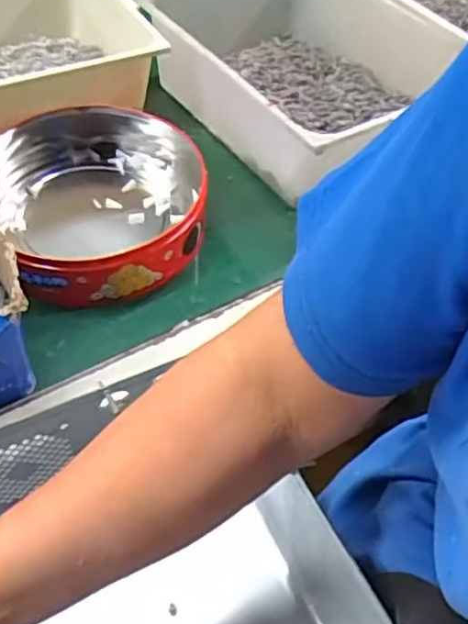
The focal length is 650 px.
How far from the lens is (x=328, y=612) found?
1.416ft

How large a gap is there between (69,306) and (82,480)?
358mm

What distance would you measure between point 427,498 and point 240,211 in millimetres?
433

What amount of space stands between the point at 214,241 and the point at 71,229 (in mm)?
161

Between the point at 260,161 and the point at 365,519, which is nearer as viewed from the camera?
the point at 365,519

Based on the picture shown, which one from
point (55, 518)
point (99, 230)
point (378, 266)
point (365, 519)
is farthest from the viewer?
point (99, 230)

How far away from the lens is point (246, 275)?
677 millimetres

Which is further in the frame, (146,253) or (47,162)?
(47,162)

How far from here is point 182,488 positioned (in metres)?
0.303

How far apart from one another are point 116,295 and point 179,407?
13.24 inches

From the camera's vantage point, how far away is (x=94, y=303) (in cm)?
62.9

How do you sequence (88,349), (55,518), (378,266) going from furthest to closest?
1. (88,349)
2. (55,518)
3. (378,266)

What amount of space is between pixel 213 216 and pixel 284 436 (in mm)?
446

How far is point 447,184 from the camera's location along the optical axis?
22.3 centimetres

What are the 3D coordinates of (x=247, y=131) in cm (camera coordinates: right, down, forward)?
(1.4, -20.1, 73.2)

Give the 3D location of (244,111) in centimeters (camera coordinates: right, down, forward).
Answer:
(1.0, -21.7, 71.3)

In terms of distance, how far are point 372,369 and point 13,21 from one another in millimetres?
837

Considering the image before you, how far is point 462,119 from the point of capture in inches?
8.74

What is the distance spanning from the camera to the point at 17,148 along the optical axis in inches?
28.33

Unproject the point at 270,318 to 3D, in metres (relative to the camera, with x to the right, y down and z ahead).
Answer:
(0.016, 0.003, 0.306)

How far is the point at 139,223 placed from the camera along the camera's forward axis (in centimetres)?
72.1

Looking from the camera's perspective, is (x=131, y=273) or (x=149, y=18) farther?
(x=149, y=18)

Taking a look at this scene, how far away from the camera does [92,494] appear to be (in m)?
0.299
